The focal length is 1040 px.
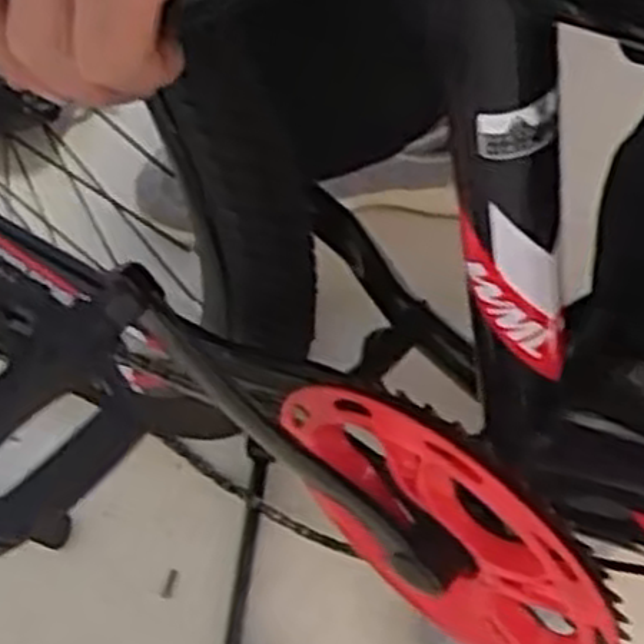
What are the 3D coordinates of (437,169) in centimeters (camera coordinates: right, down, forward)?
(7.9, -10.1, 72.9)

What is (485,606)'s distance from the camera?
40.8cm

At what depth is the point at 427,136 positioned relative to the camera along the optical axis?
69.3cm

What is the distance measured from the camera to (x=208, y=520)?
0.719 meters

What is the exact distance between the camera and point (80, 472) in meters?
0.329

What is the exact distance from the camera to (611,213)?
433 mm

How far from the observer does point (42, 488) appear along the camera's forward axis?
32.2 centimetres

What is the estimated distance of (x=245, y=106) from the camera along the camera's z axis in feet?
1.287

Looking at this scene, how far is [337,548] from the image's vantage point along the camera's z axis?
0.684m

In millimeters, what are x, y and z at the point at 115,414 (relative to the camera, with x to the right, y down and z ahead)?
(-67, 31, 339)

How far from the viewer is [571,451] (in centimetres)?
38.9
